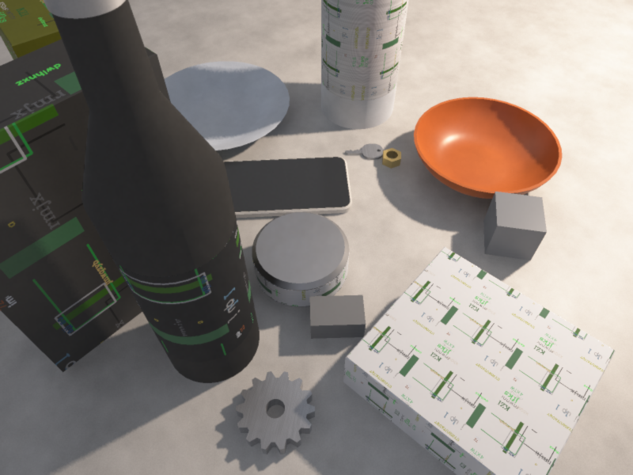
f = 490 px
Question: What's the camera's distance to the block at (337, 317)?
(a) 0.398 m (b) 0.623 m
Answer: (a) 0.398 m

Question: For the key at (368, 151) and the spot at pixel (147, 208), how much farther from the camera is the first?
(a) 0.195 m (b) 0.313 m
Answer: (b) 0.313 m

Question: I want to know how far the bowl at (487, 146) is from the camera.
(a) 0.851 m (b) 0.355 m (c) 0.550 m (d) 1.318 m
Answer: (c) 0.550 m

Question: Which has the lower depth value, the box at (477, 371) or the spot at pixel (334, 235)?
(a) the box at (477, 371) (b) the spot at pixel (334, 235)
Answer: (a) the box at (477, 371)

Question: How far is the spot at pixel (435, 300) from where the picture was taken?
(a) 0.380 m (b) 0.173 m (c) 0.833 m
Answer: (a) 0.380 m

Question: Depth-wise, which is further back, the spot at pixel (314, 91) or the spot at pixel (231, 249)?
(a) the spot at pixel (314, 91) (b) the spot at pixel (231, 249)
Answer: (a) the spot at pixel (314, 91)

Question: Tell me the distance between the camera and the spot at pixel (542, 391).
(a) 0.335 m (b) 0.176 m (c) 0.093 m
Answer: (a) 0.335 m

